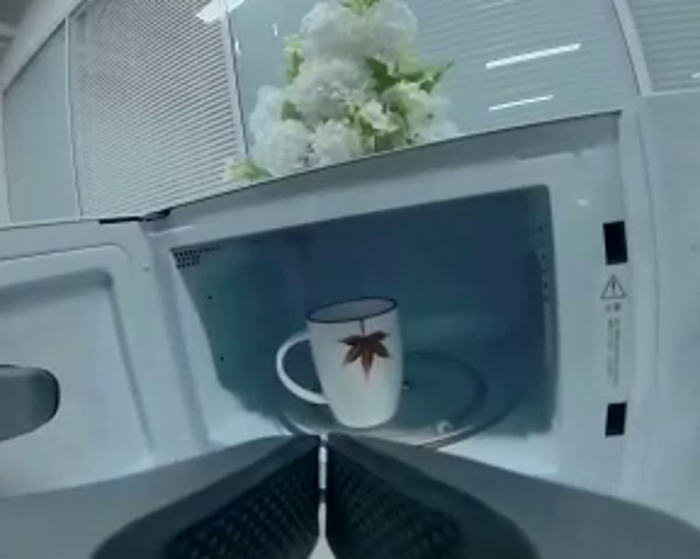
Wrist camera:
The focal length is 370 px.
The point at [122, 224] closer than 0.4 m to the lens? True or false?
Answer:
True.
What distance separates the cup at [356, 363] from the camera, in meters? Just the number.
Answer:
0.273
Is the point at [334, 110] set back farther from the camera than the point at [18, 83]? True or false?
Answer:
False.
So is the point at [173, 200] further from the camera than 2.3 m, would you say? True or false?
Answer:
False.
Which would the camera see as farther away: the point at [198, 44] or the point at [314, 302]?
Answer:
point at [198, 44]
